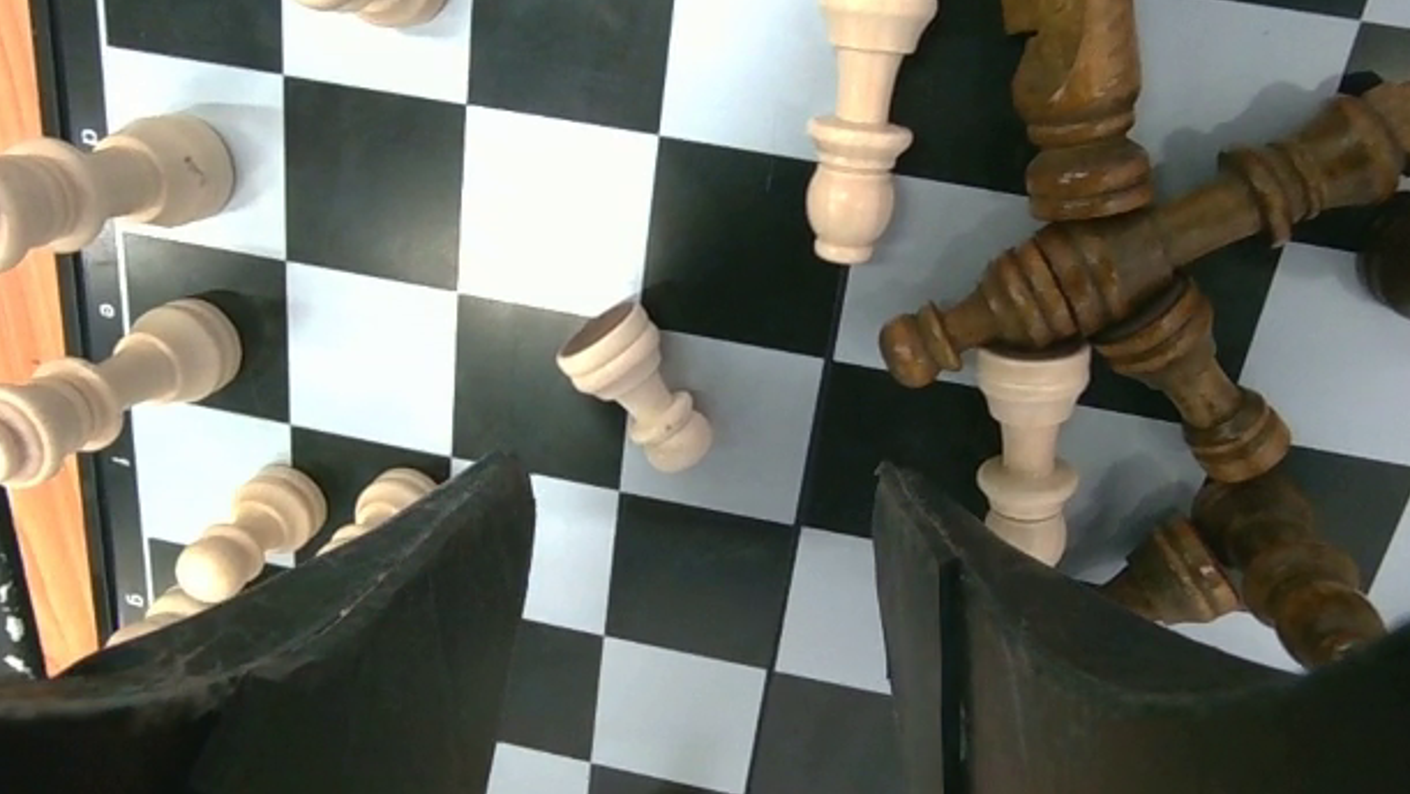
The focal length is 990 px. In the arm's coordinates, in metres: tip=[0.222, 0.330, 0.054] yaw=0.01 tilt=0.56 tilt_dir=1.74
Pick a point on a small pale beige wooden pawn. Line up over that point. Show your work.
Small pale beige wooden pawn: pixel (635, 384)
Going straight down, the gripper lands at: (715, 433)
Error right in the image ≈ -0.012 m
Error up in the image ≈ 0.011 m
Image right, in the arm's axes = (cos(yaw), sin(yaw)) = (cos(0.01), sin(0.01)) = (1.000, 0.010)
Image up, in the arm's axes = (-sin(yaw), cos(yaw)) = (-0.010, 1.000)
Move = error right * image right + error up * image up = -0.012 * (1.000, 0.010) + 0.011 * (-0.010, 1.000) = (-0.012, 0.011) m
Target = tip + move = (0.222, 0.330) + (-0.012, 0.011) = (0.210, 0.341) m
Length of the move = sqrt((-0.012)^2 + 0.011^2) = 0.016 m
Already lined up (within 0.02 m)? 0.016 < 0.02, so yes
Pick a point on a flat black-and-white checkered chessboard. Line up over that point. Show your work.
Flat black-and-white checkered chessboard: pixel (566, 35)
Going straight down, the gripper lands at: (715, 433)
Error right in the image ≈ -0.022 m
Error up in the image ≈ 0.064 m
Image right, in the arm's axes = (cos(yaw), sin(yaw)) = (cos(0.01), sin(0.01)) = (1.000, 0.010)
Image up, in the arm's axes = (-sin(yaw), cos(yaw)) = (-0.010, 1.000)
Move = error right * image right + error up * image up = -0.022 * (1.000, 0.010) + 0.064 * (-0.010, 1.000) = (-0.023, 0.064) m
Target = tip + move = (0.222, 0.330) + (-0.023, 0.064) = (0.199, 0.394) m
Length of the move = sqrt((-0.023)^2 + 0.064^2) = 0.068 m
Already lined up (within 0.02 m)? 0.068 >= 0.02, so no
